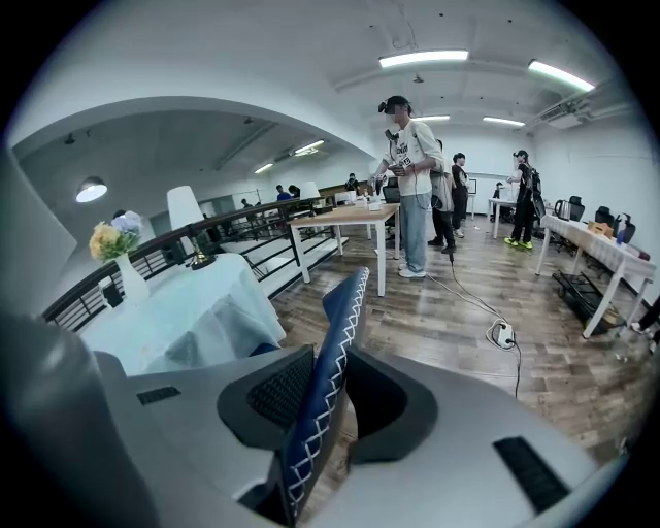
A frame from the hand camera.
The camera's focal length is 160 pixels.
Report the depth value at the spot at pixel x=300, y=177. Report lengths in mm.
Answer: 5488 mm
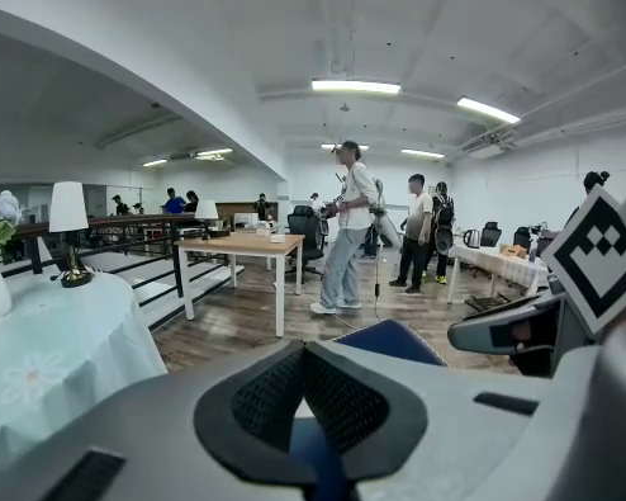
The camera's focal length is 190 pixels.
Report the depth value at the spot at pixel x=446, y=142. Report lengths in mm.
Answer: 4800 mm
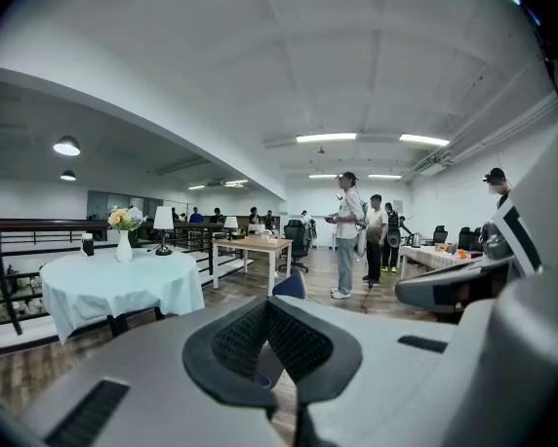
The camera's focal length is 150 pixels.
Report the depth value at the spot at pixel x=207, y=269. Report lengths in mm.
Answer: 2236 mm
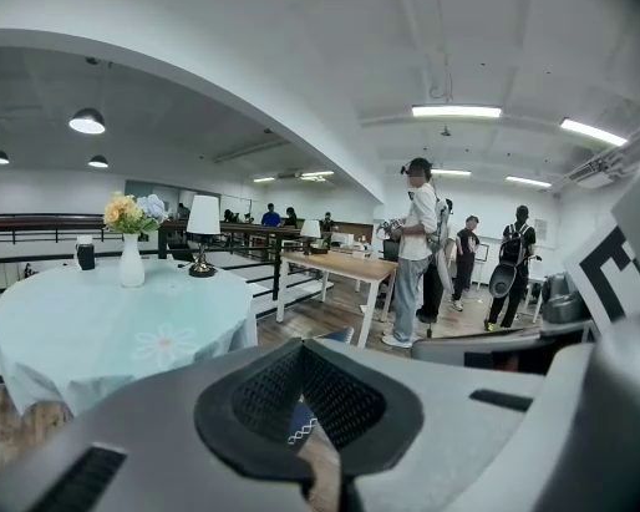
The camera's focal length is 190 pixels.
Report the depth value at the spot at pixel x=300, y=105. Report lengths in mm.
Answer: 1968 mm
